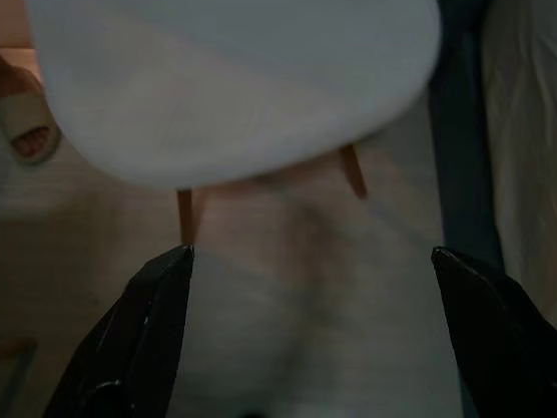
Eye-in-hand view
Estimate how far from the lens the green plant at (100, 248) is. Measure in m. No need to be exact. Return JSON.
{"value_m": null}

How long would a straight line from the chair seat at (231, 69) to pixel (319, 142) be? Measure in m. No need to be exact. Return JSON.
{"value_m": 0.12}

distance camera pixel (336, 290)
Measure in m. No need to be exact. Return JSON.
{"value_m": 0.78}

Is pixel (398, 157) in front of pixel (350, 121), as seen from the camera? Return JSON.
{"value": false}

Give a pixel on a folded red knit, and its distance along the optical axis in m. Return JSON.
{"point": null, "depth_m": null}

